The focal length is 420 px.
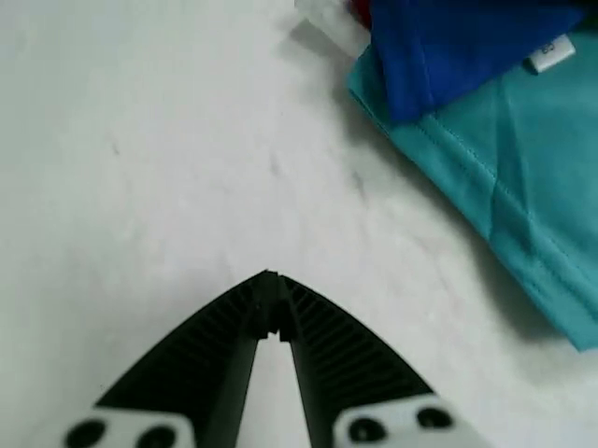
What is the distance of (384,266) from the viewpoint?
6.78 inches

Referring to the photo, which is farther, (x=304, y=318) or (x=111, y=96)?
(x=111, y=96)

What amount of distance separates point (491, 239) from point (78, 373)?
17.6cm

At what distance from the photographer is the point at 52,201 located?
0.221 meters

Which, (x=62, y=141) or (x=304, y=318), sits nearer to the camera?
(x=304, y=318)

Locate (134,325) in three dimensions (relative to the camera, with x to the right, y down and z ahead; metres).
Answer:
(-0.071, 0.044, 0.182)

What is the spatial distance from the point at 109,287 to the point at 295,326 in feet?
0.391

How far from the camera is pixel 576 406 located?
14.0 centimetres

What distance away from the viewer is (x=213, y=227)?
195 mm

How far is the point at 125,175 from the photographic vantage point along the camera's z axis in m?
0.220

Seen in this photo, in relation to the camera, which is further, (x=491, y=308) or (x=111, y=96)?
(x=111, y=96)

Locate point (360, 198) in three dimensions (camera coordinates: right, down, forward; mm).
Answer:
(27, -11, 188)

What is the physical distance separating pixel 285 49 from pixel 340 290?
0.144 m

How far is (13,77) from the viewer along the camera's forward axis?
27.6cm

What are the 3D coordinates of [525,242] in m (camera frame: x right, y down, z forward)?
(0.082, 0.007, 0.154)

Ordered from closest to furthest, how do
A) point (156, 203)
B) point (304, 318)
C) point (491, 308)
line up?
point (304, 318)
point (491, 308)
point (156, 203)

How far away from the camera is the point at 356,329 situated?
0.105 m

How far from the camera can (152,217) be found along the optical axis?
204 mm

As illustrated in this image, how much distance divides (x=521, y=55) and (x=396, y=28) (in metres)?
0.051

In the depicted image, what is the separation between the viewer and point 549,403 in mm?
142

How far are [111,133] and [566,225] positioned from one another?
0.222 metres

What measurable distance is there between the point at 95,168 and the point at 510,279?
20.6cm

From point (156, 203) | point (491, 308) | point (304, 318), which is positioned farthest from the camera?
point (156, 203)
